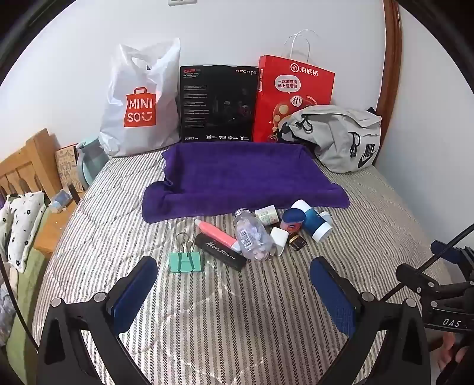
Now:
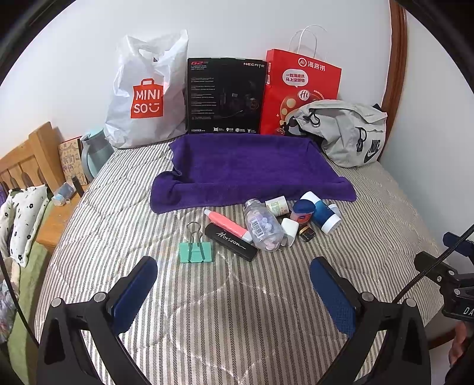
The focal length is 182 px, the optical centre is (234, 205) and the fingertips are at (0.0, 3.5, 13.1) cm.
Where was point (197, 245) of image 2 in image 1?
[187, 255]
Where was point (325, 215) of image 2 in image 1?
[316, 223]
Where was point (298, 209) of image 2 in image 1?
[288, 218]
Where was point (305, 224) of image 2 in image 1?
[296, 233]
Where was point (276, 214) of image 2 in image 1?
[266, 224]
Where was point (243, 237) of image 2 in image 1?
[233, 247]
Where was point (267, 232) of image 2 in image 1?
[255, 242]
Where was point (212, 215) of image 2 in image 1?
[202, 224]
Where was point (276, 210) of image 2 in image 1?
[266, 219]
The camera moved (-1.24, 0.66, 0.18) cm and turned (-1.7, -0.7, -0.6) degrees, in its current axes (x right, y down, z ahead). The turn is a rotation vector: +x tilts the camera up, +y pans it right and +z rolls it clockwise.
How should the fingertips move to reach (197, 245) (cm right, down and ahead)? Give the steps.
Match in image 1: (187, 255)
Lens distortion: small
Without the rotation = (187, 255) rotated by (1.7, 0.7, 0.6) degrees = (189, 249)
Disparity in x = 189 - 197 = -8 px, too small to triangulate
Depth by eye: about 22.8 cm
Right of the camera: about -4.7 cm
Down from the camera: about 5.2 cm
From the fingertips = (right, down, depth) - fingertips = (-4.7, 5.2, 22.8) - (0.0, 3.5, 13.1) = (-4.7, 1.7, 9.7) cm
If I closed now, would that point be between the fingertips? no
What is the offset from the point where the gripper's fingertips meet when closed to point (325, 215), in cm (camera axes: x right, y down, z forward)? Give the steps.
Match in image 1: (316, 223)
Lens distortion: small
Without the rotation = (316, 223) rotated by (1.7, 0.7, 0.6) degrees = (318, 219)
Disparity in x = 318 - 325 = -7 px, too small to triangulate
Depth by eye: about 26.3 cm
Right of the camera: about 14.5 cm
Down from the camera: about 1.5 cm
From the fingertips = (right, down, depth) - fingertips = (14.5, 1.5, 26.3) - (0.0, 3.5, 13.1) = (14.5, -2.0, 13.2) cm
If I closed now, would that point be between the fingertips? no
